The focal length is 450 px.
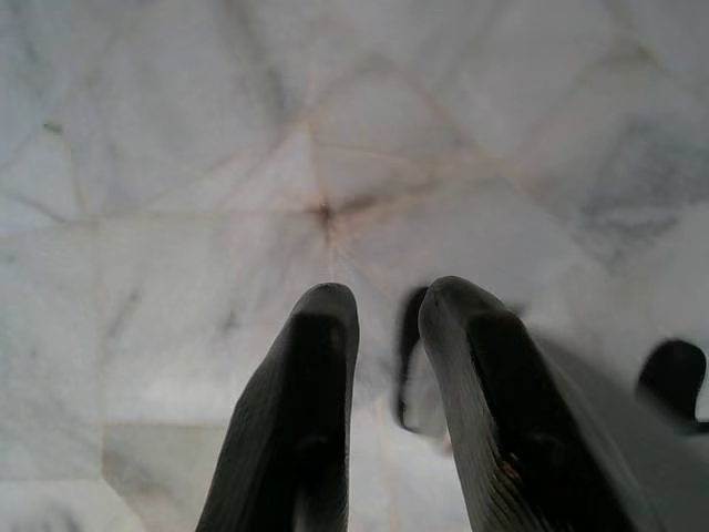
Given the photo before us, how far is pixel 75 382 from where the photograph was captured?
0.715 meters

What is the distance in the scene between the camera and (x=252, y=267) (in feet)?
2.252

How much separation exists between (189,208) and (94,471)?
44.3 centimetres

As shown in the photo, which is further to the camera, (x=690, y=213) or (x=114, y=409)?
(x=114, y=409)

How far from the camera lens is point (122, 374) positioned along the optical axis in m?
0.706

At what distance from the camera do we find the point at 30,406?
724 millimetres

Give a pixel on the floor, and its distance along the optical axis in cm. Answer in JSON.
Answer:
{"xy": [222, 167], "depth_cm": 69.4}

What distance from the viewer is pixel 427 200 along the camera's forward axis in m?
0.660

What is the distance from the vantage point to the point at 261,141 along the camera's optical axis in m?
0.689

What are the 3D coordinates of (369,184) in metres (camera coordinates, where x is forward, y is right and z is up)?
(0.670, 0.017, 0.121)

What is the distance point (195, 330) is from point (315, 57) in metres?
0.457

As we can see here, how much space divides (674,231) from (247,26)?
27.52 inches

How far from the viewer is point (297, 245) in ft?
2.231

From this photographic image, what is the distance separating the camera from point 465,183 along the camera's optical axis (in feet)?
2.148

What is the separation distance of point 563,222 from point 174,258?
58.4cm

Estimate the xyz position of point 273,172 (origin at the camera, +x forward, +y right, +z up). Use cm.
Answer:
(68.6, -12.9, 14.2)
